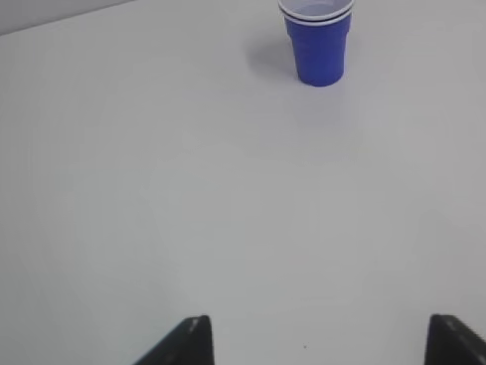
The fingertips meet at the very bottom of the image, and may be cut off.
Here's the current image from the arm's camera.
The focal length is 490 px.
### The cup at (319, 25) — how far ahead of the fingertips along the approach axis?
Around 381 mm.

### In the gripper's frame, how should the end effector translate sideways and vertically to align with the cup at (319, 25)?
Right: 5 mm / up: 79 mm.

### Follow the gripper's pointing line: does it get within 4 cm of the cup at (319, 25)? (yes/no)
No.

